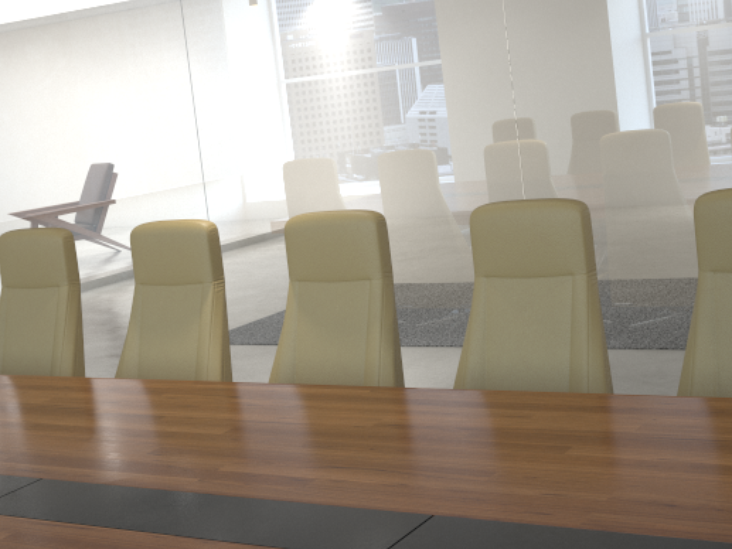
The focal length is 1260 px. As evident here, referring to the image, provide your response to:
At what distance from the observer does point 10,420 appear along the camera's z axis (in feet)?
13.8

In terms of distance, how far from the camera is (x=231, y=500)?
10.2ft

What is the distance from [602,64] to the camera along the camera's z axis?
5888 millimetres

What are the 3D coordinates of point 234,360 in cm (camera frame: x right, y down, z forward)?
(-77, 50, 737)

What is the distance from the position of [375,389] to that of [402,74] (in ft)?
9.14

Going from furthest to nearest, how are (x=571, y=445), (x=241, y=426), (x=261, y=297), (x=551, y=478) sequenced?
(x=261, y=297) → (x=241, y=426) → (x=571, y=445) → (x=551, y=478)

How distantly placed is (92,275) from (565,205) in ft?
14.2

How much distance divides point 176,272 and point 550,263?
1.64m

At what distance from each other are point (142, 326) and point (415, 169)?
6.25 ft

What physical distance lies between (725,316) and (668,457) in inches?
41.7

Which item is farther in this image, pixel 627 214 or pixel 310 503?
pixel 627 214

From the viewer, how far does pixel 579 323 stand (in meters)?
4.21

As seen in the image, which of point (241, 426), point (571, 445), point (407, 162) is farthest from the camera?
point (407, 162)

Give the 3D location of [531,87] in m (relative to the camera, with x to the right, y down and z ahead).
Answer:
(0.81, -0.92, 6.09)

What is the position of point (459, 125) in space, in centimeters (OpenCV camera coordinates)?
(47, -76, 633)

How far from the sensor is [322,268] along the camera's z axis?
476 centimetres

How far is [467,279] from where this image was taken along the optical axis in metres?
6.47

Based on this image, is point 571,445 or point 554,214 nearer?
point 571,445

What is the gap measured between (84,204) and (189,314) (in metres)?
2.91

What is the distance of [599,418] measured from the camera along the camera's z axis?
3440mm

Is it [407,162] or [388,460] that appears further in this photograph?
[407,162]

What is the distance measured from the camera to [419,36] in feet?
20.8

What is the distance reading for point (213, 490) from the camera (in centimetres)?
320
